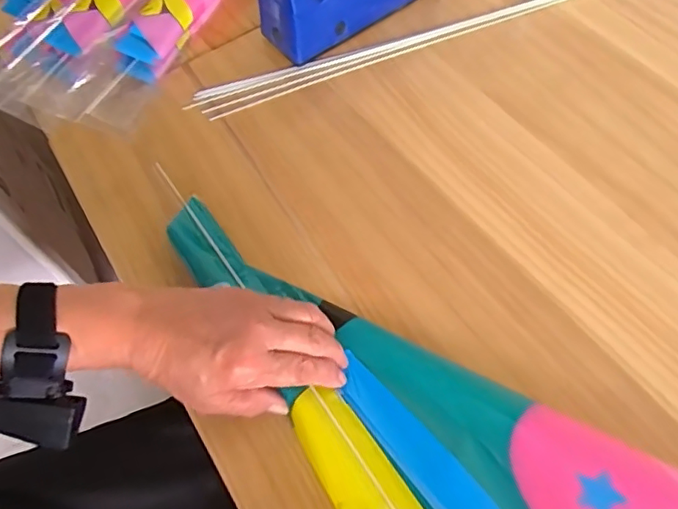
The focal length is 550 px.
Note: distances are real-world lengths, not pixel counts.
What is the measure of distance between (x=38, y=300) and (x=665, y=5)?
2.135ft

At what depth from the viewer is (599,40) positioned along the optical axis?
1.812 feet

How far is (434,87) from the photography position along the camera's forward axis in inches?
20.80

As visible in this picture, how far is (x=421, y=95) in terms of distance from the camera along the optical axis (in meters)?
0.52

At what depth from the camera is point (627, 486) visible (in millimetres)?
359

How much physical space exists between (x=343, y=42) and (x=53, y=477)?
461 millimetres

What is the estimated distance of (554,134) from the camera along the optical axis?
1.663 feet

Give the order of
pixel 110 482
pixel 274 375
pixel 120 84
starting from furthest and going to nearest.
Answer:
pixel 120 84 > pixel 110 482 > pixel 274 375

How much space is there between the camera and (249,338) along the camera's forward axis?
0.35 m

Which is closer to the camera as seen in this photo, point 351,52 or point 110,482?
point 110,482

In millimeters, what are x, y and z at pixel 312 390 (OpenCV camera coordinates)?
(-19, 88, 381)

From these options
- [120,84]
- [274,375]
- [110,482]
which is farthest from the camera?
[120,84]

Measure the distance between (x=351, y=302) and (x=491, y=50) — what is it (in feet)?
1.00

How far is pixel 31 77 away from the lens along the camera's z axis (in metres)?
0.54

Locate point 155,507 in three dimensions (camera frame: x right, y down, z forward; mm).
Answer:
(-130, 175, 406)

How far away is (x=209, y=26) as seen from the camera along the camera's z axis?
58.8 centimetres

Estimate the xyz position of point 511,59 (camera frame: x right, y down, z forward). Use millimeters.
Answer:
(173, -196, 547)

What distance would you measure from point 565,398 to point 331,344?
0.17 meters

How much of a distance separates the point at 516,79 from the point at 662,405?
305 mm

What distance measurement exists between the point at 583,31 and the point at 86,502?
603 millimetres

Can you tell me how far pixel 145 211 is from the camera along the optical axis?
493mm
